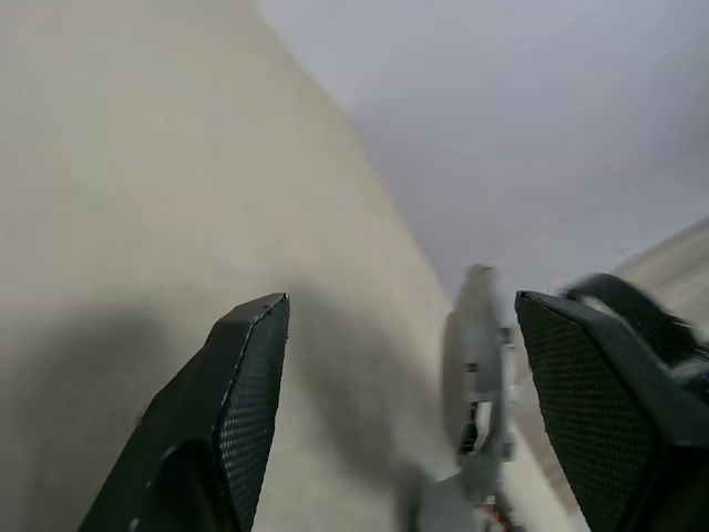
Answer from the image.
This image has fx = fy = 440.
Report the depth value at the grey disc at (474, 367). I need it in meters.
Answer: 0.167 m
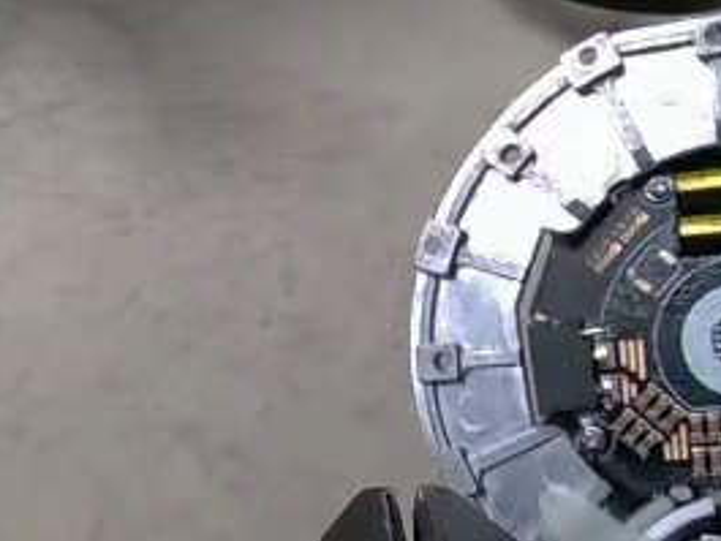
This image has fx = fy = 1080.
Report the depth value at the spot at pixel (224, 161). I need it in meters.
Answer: 0.274 m
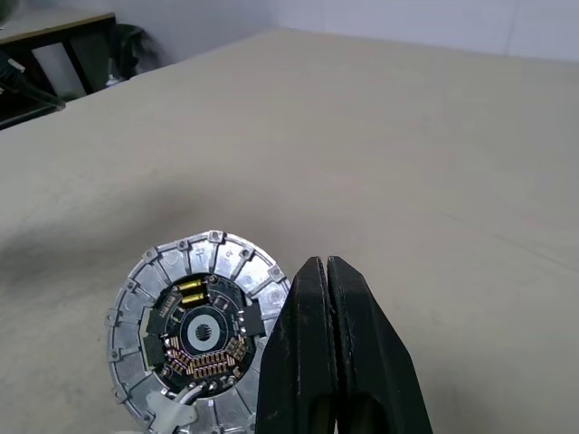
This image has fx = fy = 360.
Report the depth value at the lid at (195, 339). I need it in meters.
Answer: 0.160 m
